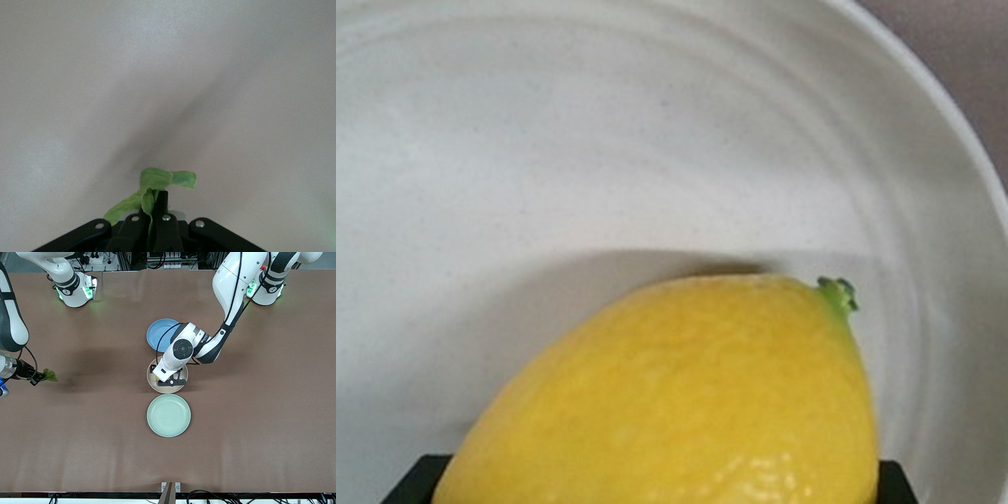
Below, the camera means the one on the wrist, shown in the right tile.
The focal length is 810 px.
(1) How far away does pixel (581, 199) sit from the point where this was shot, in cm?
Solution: 15.3 cm or so.
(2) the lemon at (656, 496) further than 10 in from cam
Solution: No.
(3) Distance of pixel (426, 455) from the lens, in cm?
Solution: 16.7 cm, roughly.
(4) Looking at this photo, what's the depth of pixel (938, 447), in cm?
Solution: About 17.7 cm from the camera.
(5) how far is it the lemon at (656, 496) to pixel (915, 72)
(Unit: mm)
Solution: Roughly 85 mm in a straight line.
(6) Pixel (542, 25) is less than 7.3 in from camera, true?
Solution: Yes.
